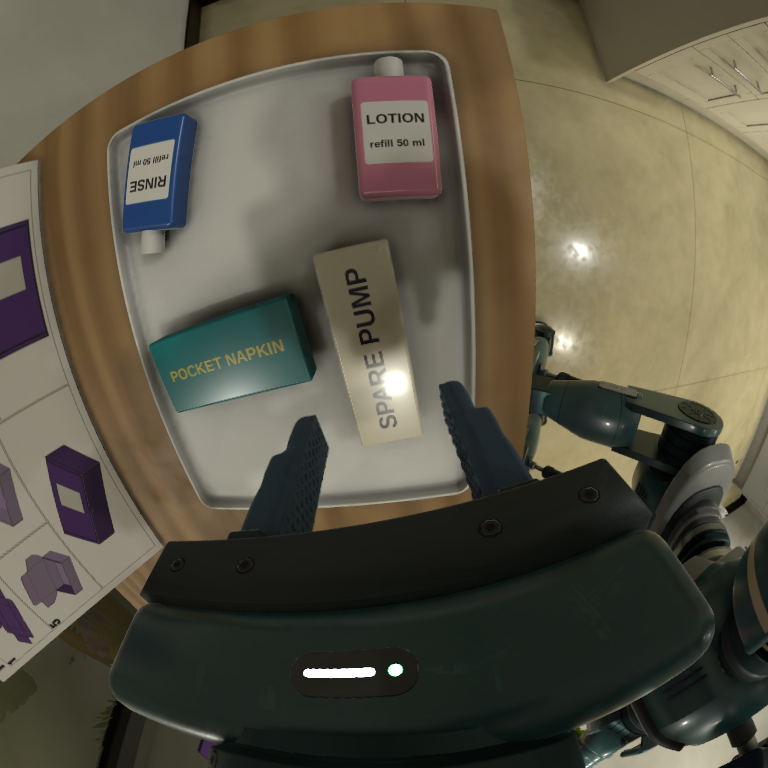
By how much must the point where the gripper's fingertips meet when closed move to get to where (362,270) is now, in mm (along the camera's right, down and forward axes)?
(-10, -74, 11)

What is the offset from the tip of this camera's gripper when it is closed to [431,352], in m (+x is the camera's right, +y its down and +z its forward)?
(0.032, -0.036, 0.056)

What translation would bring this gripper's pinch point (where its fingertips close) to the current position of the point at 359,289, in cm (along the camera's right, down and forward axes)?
(-1.1, -6.5, 1.5)

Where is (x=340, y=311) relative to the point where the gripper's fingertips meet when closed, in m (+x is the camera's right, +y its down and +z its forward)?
(-0.022, -0.054, 0.019)

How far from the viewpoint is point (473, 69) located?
13.4 centimetres

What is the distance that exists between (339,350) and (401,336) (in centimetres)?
3.5

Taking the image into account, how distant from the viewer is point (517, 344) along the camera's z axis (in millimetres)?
211

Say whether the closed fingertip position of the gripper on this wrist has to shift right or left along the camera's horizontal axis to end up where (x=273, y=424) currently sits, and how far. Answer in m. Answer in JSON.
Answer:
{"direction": "left", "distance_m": 0.078}

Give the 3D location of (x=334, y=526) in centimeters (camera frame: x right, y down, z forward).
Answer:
(-4.4, 12.8, 27.4)

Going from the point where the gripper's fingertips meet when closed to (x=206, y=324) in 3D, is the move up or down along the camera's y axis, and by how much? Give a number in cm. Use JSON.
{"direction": "up", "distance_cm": 5.1}

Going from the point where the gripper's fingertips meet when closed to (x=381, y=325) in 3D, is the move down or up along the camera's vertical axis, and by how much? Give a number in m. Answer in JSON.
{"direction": "up", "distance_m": 0.047}

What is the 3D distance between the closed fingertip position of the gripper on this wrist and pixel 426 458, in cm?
10.4

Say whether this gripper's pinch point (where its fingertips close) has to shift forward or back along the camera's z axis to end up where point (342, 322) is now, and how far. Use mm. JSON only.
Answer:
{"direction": "forward", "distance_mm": 21}

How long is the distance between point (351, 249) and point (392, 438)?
0.376 feet

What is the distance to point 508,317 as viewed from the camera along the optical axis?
0.20 metres

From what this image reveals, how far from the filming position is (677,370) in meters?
1.12

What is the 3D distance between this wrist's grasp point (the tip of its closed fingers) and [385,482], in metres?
0.12

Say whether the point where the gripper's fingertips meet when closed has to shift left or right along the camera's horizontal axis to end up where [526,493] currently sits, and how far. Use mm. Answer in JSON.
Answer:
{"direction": "right", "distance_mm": 30}

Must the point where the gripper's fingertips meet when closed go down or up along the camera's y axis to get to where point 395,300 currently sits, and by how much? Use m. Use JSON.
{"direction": "up", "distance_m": 0.060}
